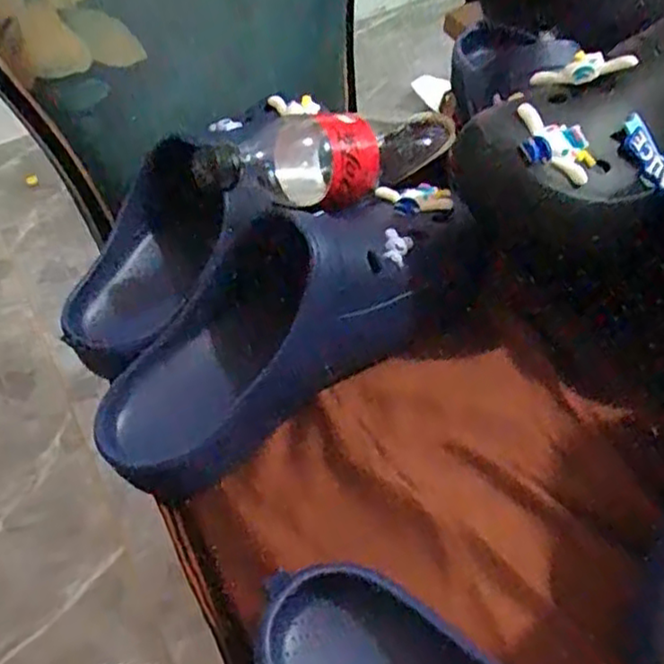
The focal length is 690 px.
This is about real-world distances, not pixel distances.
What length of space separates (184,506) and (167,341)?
11.0 centimetres

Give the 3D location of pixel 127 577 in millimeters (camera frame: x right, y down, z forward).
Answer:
(-307, 369, 1032)

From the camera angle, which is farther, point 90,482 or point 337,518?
point 90,482

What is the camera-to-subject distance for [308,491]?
1.423 feet

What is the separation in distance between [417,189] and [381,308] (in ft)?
0.355

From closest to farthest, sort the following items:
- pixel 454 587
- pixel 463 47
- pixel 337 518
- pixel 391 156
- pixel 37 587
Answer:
1. pixel 454 587
2. pixel 337 518
3. pixel 391 156
4. pixel 463 47
5. pixel 37 587

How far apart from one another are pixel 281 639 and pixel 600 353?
0.266m

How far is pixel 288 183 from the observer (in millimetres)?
515

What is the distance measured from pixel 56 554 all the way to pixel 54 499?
3.46 inches

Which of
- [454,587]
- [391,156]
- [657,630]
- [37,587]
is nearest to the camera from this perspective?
[657,630]

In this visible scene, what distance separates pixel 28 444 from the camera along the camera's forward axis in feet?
3.925

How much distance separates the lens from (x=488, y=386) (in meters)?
0.462

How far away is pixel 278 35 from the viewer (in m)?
0.840

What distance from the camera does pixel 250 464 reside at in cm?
43.8

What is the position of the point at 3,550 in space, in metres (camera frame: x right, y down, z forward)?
(-0.511, 0.340, 1.065)

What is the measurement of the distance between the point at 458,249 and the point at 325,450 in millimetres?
158

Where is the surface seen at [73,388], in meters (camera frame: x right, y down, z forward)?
(-0.477, 0.105, 1.264)

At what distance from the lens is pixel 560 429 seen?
44.9cm

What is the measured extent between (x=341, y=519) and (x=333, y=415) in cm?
6.7

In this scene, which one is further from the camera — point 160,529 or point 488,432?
point 160,529

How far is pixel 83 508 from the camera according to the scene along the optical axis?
3.592ft

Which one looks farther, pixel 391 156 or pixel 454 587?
pixel 391 156

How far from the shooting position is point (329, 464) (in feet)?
1.443
